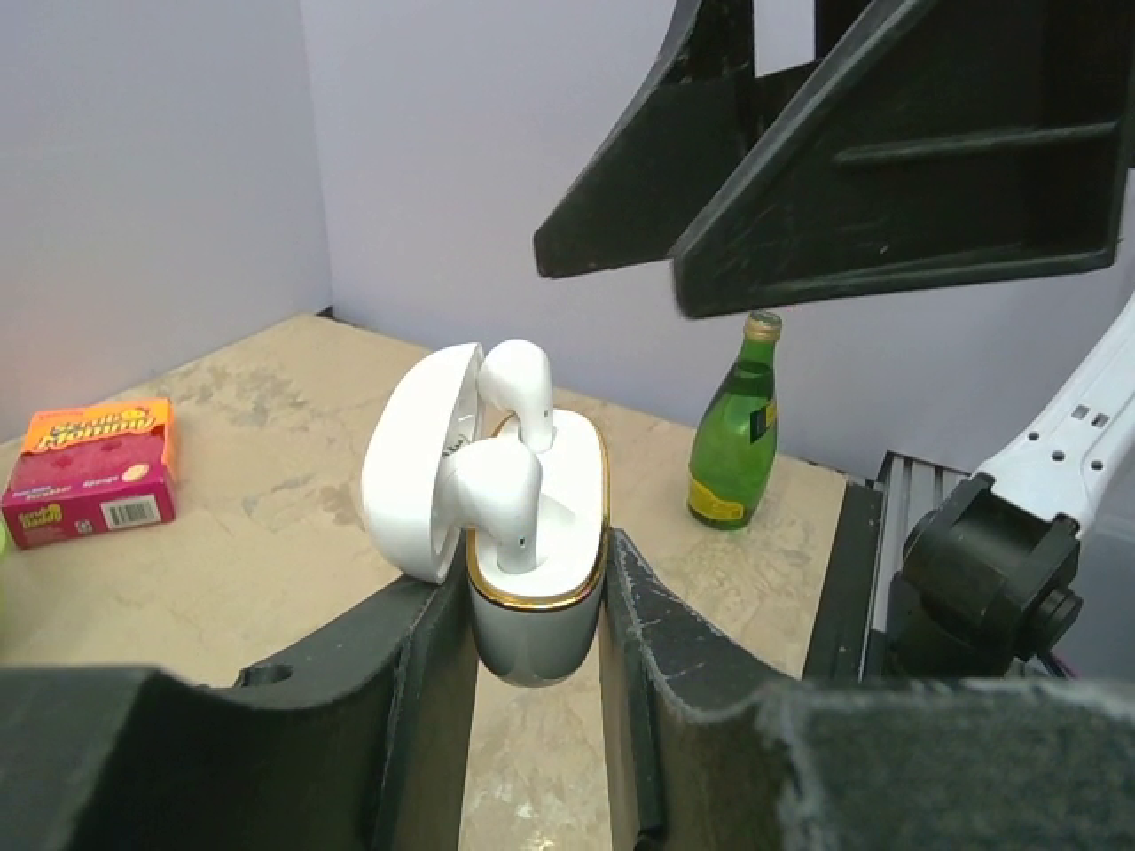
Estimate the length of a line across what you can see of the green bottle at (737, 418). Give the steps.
Physical size ≈ 5.7 cm
Endpoints: (708, 408), (775, 431)
Apparent size = √((775 − 708)² + (431 − 408)²) = 71 px
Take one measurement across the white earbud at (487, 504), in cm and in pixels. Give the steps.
Physical size ≈ 1.5 cm
Endpoints: (438, 500), (537, 508)
Apparent size = √((537 − 438)² + (508 − 500)²) = 99 px
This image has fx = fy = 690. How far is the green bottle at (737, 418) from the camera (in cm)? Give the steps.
Depth = focal length × physical size / apparent size = 690 × 5.7 / 71 = 55.4 cm
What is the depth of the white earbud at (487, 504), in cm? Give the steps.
Depth = focal length × physical size / apparent size = 690 × 1.5 / 99 = 10.5 cm
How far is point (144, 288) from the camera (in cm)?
70.1
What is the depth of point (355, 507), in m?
0.585
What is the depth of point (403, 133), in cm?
79.1
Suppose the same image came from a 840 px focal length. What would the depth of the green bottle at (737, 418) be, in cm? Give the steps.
Depth = focal length × physical size / apparent size = 840 × 5.7 / 71 = 67.4 cm
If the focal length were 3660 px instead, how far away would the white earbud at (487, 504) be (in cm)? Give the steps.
Depth = focal length × physical size / apparent size = 3660 × 1.5 / 99 = 55.5 cm
